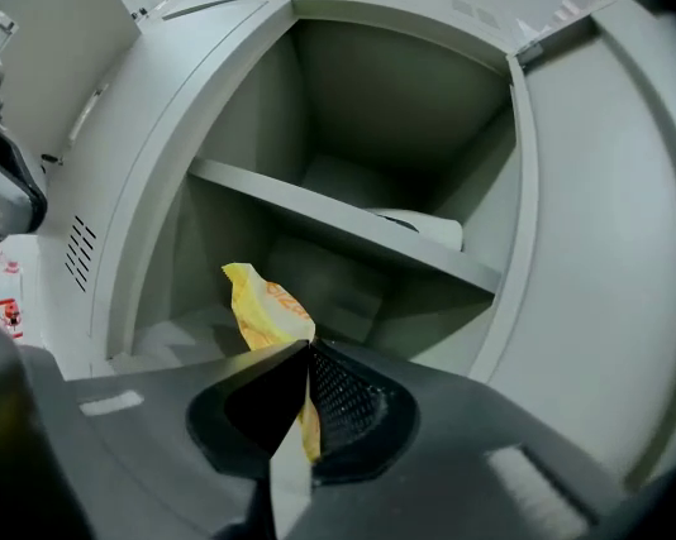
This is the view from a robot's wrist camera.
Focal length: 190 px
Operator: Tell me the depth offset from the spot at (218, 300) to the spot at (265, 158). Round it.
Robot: -6 centimeters
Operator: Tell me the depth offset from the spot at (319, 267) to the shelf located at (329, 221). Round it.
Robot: -35 centimeters
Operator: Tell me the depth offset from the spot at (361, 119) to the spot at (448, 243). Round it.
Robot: -8 centimeters
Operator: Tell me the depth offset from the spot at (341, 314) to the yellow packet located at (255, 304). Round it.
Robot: -37 centimeters
